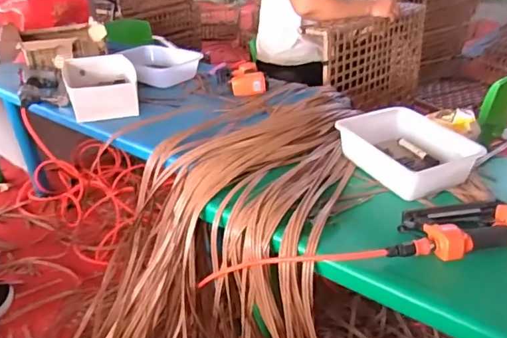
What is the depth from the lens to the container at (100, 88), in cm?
136.7
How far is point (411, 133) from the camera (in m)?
1.011
